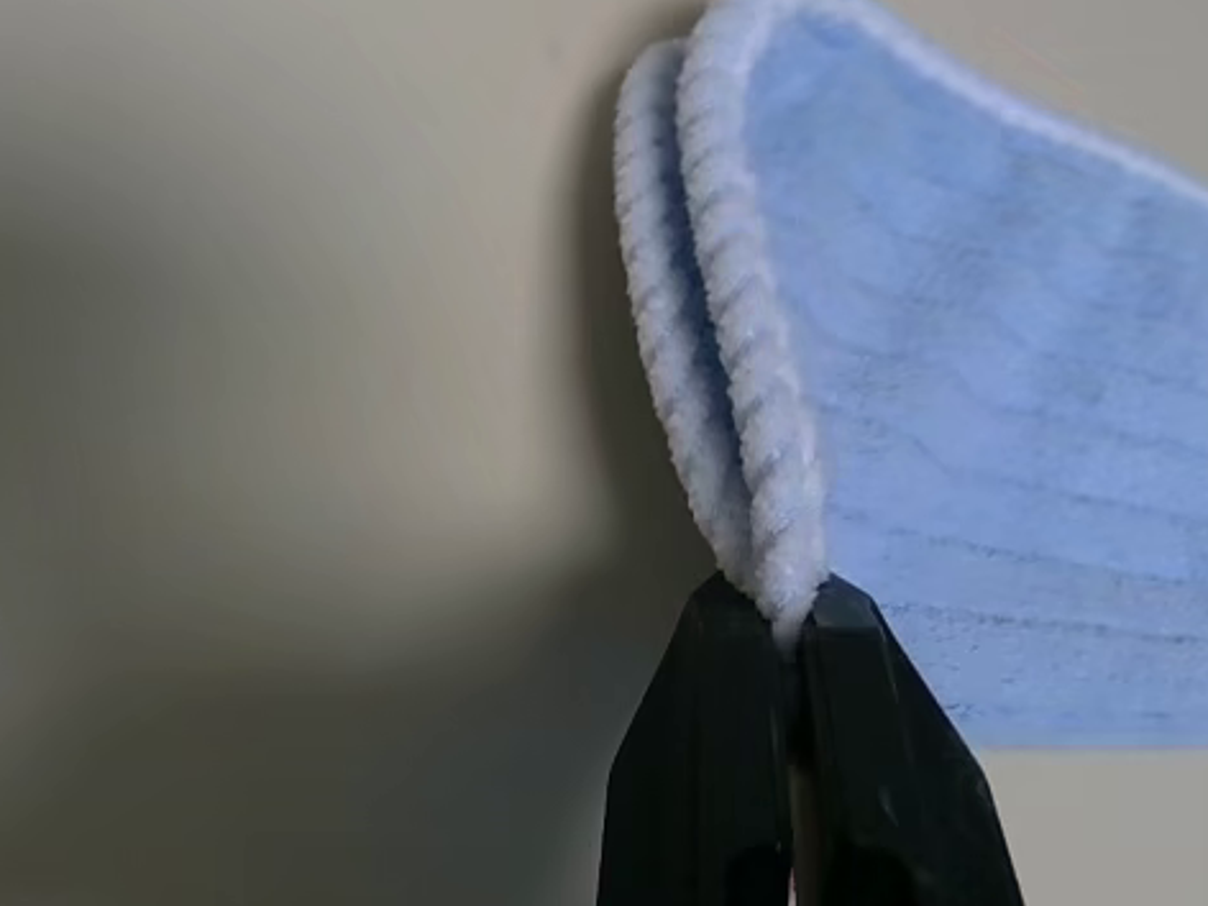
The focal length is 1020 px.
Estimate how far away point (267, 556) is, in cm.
12.8
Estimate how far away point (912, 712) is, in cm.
9.1
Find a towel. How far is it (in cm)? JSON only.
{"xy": [984, 369], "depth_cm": 16.5}
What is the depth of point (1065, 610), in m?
0.168
